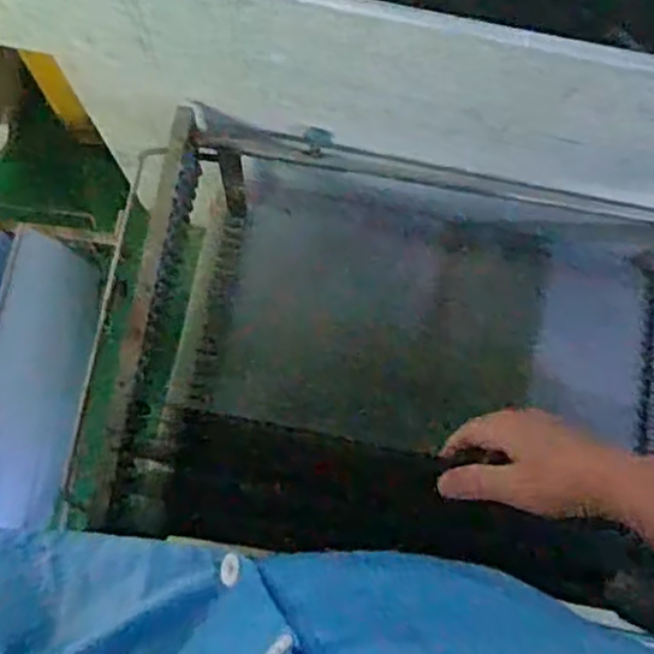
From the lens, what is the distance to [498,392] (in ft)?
3.309

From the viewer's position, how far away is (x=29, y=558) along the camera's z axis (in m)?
0.639

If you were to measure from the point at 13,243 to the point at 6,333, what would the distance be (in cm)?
13.4

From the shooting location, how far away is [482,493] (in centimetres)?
62.9

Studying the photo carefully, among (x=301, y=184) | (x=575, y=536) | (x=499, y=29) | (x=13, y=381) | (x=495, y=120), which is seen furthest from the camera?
(x=13, y=381)

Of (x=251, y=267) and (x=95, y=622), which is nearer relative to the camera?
(x=95, y=622)

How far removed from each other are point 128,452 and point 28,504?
1.868 ft

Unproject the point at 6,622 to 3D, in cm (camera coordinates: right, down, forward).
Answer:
(-23.2, 21.0, 61.0)

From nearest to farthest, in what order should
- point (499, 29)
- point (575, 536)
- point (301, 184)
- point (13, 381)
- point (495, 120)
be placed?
point (499, 29) → point (575, 536) → point (495, 120) → point (301, 184) → point (13, 381)

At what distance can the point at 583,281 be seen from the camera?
1.027m

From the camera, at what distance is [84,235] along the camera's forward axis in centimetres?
128.0

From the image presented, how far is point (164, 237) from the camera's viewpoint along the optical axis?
29.45 inches

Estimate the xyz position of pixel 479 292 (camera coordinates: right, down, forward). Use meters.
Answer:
(0.181, -0.044, 0.998)

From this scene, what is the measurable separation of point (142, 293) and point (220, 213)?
0.982 feet

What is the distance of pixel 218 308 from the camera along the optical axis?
1002 mm

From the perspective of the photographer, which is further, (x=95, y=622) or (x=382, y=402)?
(x=382, y=402)

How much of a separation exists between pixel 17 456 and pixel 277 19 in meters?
0.869

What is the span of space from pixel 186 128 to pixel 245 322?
11.89 inches

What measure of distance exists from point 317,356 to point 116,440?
34.3cm

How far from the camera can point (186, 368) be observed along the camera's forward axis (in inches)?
39.00

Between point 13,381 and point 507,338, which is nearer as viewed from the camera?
point 507,338

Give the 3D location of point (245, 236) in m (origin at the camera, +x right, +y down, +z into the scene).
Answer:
(-0.101, -0.113, 0.995)

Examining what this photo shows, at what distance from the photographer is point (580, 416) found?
1029 millimetres
